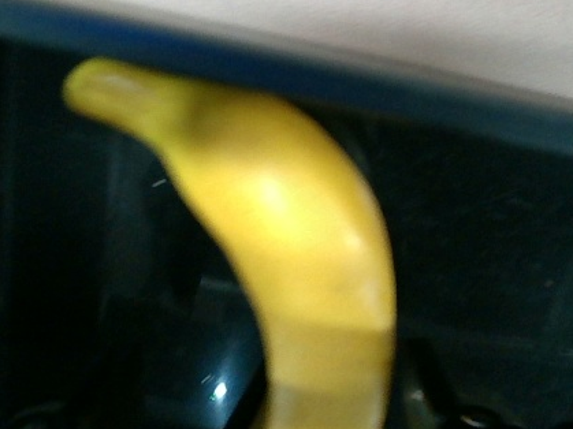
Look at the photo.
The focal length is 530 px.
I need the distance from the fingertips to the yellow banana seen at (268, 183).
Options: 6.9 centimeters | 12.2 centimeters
6.9 centimeters
